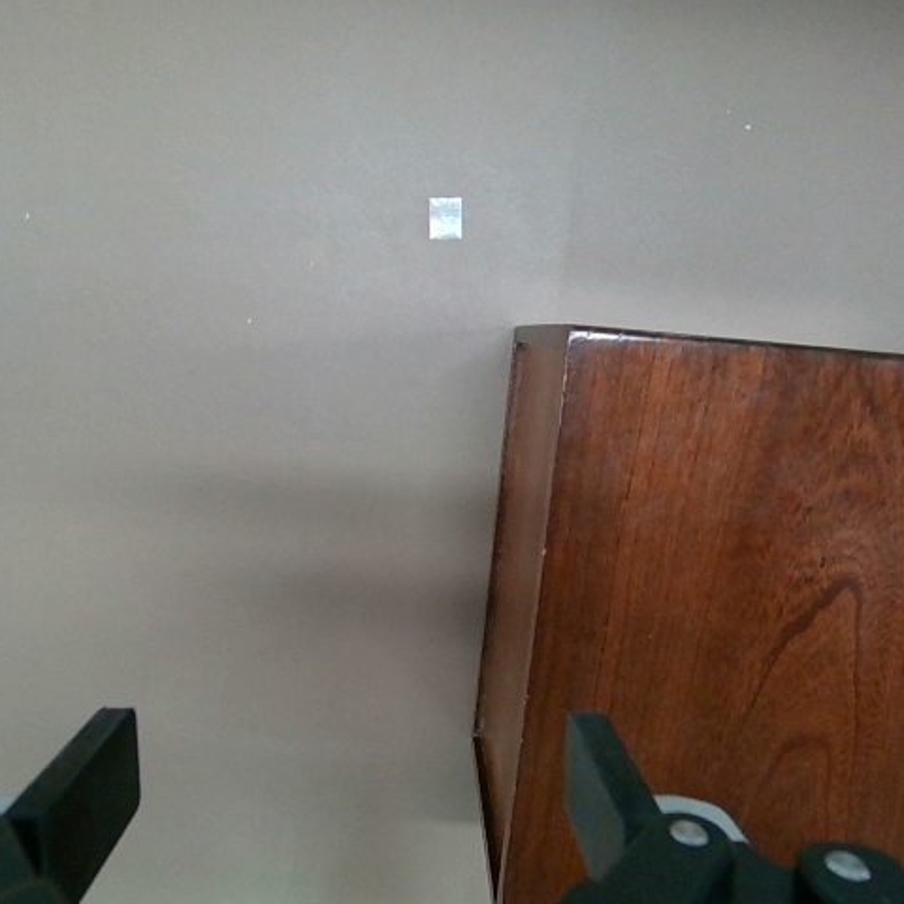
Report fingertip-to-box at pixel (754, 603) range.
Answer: I'd put it at 27.9 centimeters.
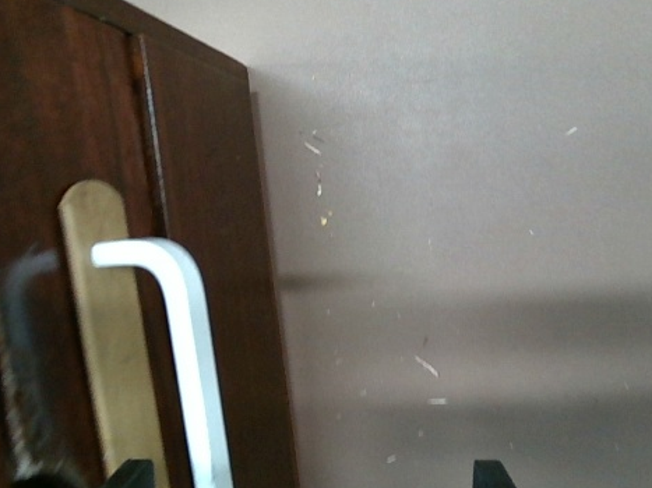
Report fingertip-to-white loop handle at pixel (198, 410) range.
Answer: I'd put it at 4.3 centimeters.
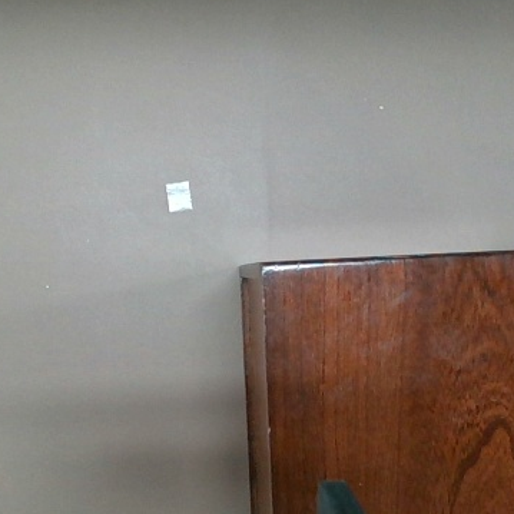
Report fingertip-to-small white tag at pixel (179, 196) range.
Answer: I'd put it at 44.1 centimeters.
